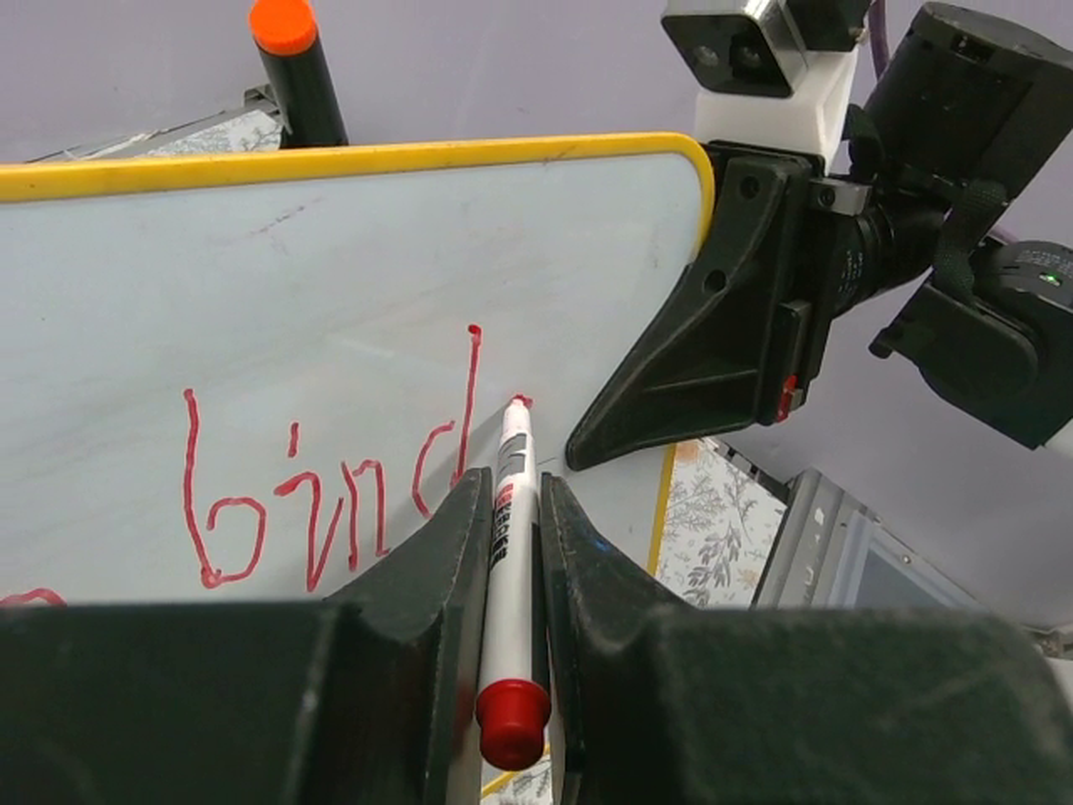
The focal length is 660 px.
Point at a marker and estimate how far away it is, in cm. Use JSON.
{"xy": [295, 99], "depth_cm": 37.0}
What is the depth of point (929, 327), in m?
0.268
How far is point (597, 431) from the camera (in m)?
0.234
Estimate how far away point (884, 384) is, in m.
0.602
